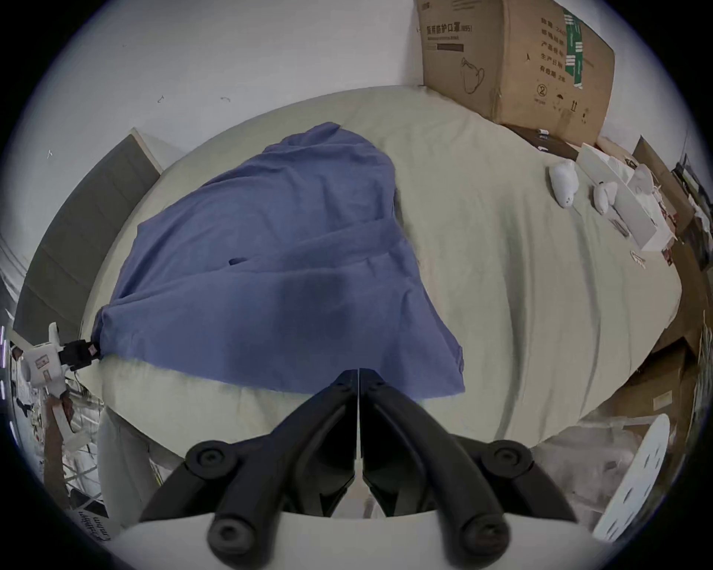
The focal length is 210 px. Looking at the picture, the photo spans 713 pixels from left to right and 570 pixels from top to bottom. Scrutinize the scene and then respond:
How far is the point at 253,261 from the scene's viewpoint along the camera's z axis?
0.21 meters

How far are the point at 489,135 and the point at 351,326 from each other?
478mm

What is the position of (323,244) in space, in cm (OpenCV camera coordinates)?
(-3.3, -4.1, 20.7)

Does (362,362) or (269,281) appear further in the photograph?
(269,281)

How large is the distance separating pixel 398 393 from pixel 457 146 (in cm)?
39.2

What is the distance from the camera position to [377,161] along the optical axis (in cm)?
27.6

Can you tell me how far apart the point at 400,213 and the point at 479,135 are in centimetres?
32.3

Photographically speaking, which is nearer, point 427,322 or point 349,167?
point 427,322

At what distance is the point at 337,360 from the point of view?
0.516ft

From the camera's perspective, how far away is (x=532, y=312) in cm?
14.7

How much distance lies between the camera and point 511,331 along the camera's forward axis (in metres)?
0.14

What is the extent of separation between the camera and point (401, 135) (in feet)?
1.07

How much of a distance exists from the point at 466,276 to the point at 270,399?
204 mm

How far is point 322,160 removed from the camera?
0.31 metres

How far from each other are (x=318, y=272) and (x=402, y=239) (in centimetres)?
8.5

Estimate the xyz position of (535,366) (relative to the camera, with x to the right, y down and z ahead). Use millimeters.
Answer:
(149, 68, 126)

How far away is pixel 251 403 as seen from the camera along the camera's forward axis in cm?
15.2

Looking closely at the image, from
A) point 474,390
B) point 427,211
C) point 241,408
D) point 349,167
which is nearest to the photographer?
point 474,390

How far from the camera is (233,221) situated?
272mm

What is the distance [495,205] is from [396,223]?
0.14m

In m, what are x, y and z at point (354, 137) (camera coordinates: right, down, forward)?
(-0.004, -0.272, 0.327)

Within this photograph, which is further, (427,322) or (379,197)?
(379,197)

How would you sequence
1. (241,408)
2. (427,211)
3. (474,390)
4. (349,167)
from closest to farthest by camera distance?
(474,390), (241,408), (427,211), (349,167)
